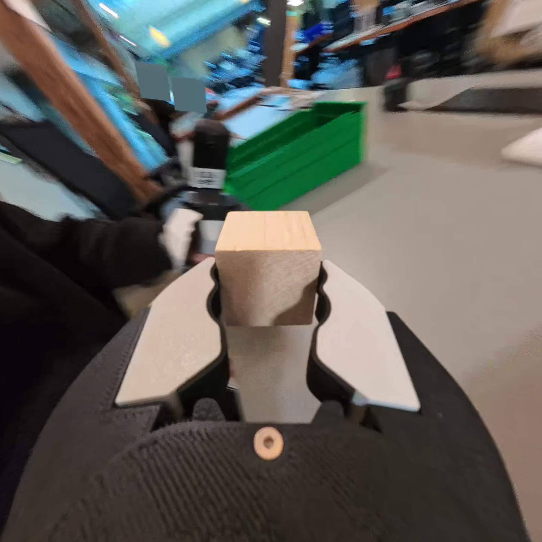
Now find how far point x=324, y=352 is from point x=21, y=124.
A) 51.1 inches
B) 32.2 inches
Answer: A
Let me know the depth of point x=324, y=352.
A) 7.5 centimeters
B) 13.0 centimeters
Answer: A
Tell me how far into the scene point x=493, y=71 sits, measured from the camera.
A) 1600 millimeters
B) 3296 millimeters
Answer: A
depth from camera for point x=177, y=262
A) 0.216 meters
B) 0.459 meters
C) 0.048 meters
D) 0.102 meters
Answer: A
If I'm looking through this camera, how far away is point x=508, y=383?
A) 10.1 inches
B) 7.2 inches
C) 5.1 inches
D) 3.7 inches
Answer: B
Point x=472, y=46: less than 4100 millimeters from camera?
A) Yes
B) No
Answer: A
